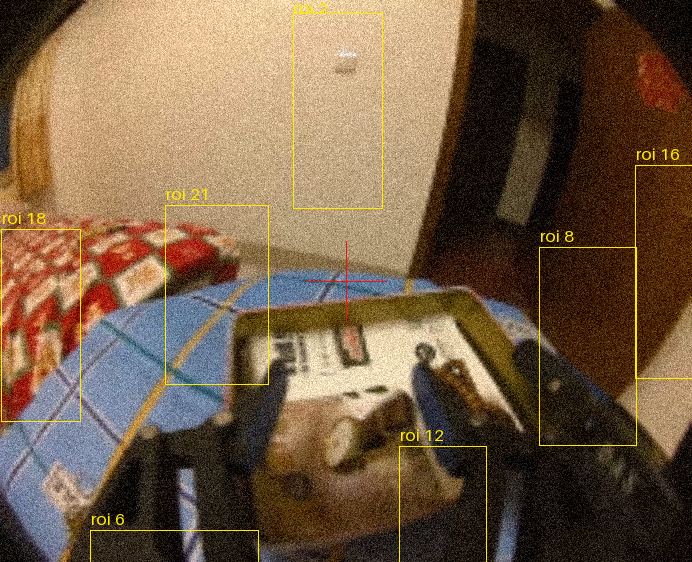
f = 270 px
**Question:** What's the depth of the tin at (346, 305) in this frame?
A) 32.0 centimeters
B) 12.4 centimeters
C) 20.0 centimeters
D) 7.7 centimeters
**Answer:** C

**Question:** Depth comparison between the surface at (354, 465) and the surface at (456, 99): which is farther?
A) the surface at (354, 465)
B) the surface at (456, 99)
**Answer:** B

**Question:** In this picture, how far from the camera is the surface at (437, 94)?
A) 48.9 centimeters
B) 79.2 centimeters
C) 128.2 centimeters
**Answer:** B

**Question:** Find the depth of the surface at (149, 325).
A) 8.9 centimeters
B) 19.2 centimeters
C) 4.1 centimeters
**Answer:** B

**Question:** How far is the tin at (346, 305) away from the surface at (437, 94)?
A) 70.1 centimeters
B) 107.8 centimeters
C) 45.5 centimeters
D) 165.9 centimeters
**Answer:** B

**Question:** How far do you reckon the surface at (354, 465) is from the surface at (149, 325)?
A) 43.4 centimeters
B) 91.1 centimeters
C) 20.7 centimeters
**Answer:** C

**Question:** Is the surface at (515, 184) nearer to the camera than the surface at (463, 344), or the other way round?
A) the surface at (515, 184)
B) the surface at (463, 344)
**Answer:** B

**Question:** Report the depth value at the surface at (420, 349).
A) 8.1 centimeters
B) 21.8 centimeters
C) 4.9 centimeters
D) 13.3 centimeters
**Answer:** B

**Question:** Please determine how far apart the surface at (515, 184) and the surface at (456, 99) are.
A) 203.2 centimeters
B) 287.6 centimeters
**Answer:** A

